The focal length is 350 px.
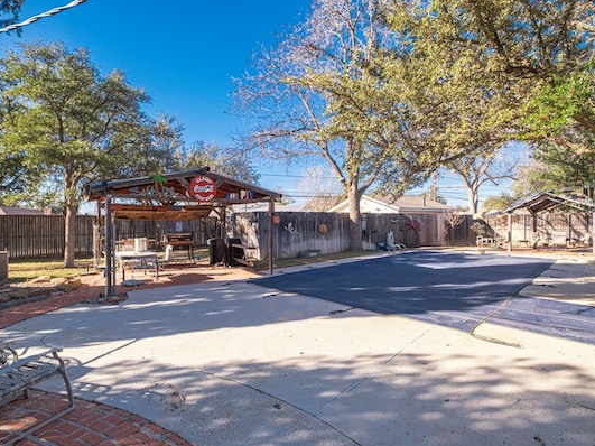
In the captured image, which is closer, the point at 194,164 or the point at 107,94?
the point at 107,94

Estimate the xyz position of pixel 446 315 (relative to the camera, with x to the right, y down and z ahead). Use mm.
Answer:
(2342, 1454, 5505)

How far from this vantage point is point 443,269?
1081cm

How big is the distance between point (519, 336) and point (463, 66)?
16.8 ft

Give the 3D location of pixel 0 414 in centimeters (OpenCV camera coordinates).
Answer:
(-236, 152, 278)

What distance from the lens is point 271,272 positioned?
10344mm

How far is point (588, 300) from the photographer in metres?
6.45

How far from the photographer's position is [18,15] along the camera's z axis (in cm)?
909

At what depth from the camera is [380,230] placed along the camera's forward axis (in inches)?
766

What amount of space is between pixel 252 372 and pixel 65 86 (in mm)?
11217

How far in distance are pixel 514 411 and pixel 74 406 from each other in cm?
351

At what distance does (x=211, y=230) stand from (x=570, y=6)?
1696cm

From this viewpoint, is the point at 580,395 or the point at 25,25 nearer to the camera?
the point at 580,395

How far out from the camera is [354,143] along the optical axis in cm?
1368

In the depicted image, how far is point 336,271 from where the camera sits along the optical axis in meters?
10.7

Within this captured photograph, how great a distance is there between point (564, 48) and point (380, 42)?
10.2 m

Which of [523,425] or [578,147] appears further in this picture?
[578,147]

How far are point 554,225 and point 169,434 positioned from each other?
2340 cm

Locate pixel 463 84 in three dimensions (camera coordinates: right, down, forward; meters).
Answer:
(3.28, -2.73, 6.97)

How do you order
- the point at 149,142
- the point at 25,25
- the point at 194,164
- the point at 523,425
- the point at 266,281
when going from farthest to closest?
the point at 194,164 > the point at 149,142 > the point at 266,281 > the point at 25,25 > the point at 523,425

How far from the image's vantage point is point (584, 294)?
23.2 feet

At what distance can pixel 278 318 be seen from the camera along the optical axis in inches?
217

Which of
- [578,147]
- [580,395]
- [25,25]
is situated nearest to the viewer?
[580,395]
